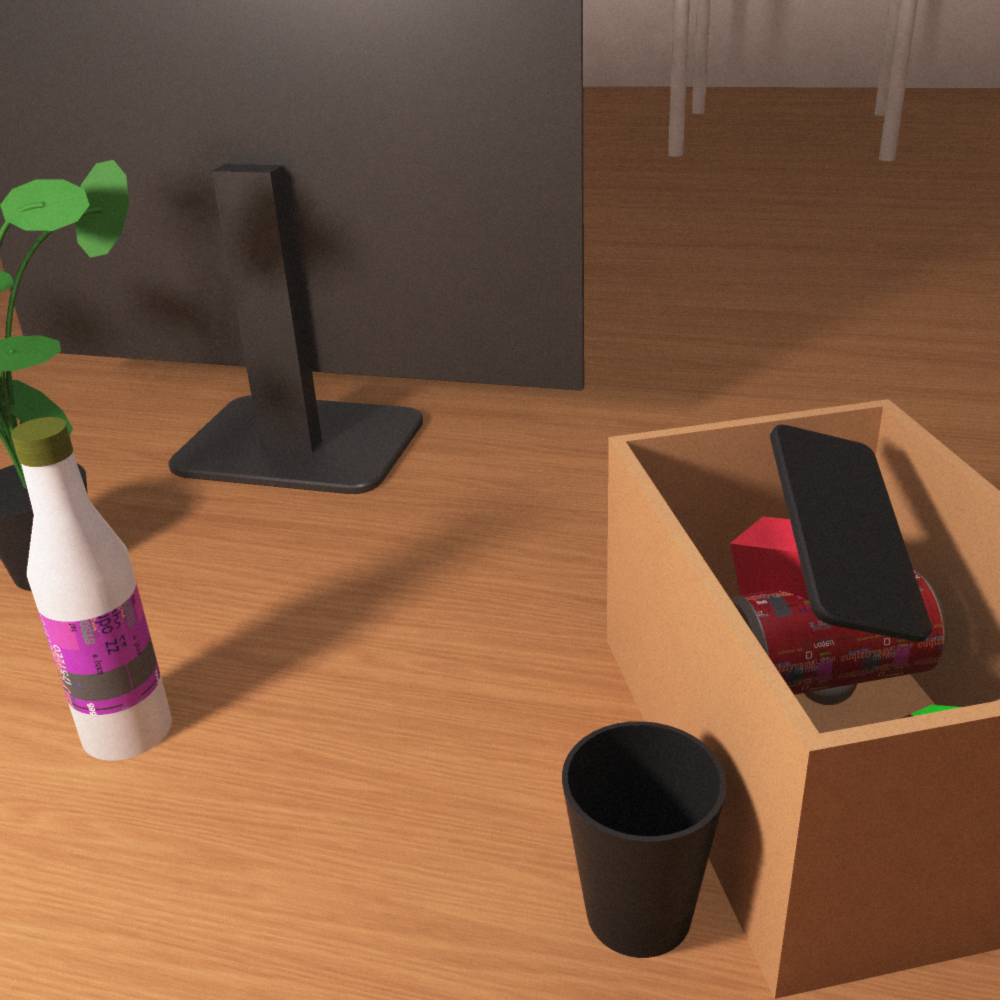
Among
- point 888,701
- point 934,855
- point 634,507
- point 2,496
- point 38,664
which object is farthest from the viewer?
point 2,496

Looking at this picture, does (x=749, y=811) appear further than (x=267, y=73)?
No

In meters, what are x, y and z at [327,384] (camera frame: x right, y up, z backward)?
(-0.194, 0.130, -1.217)

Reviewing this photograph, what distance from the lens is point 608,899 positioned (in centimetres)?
54.9

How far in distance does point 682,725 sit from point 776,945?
0.14 metres

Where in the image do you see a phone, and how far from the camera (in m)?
[848, 535], 0.631 m

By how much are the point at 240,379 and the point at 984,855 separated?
944 mm

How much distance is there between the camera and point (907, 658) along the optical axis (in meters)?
0.66

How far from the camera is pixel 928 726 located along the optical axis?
471mm

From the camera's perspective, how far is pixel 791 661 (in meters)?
0.64

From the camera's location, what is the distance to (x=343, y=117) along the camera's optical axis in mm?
904

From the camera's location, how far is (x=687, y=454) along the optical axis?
2.374 feet

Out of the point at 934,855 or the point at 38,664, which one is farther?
the point at 38,664

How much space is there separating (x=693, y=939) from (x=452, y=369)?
56.9 cm

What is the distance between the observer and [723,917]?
23.28 inches

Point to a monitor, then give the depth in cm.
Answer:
(307,205), 95.3 cm

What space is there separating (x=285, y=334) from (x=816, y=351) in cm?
60.9

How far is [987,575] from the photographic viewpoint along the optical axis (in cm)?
64.4

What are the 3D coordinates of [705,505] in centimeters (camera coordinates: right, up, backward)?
(14.2, -0.4, -74.8)
